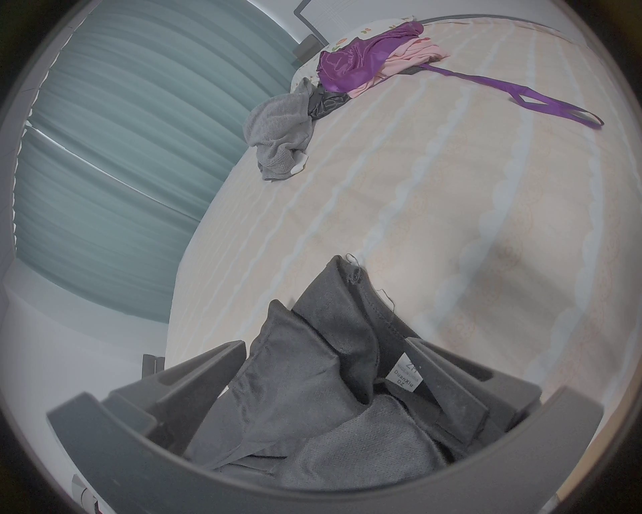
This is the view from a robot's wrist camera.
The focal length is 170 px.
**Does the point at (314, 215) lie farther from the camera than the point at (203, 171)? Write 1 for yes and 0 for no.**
0

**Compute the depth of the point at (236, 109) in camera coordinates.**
96.9 cm.

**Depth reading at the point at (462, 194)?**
10.6 cm.

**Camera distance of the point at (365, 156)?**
19.1 cm.

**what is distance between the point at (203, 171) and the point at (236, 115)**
51.0 cm.

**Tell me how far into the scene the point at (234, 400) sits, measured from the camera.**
16.3 cm.

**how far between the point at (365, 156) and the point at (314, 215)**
9.7 cm.

